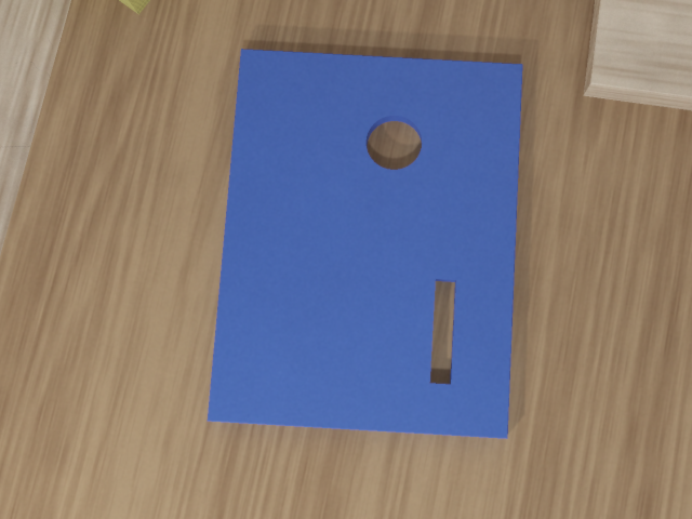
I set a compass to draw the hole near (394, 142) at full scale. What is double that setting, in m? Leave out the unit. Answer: 0.028
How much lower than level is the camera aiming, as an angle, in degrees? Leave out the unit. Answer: 81
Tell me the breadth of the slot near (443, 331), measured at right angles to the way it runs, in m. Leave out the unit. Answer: 0.010
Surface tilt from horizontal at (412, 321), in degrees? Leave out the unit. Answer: 0
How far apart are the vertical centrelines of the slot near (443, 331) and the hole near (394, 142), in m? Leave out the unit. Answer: 0.098
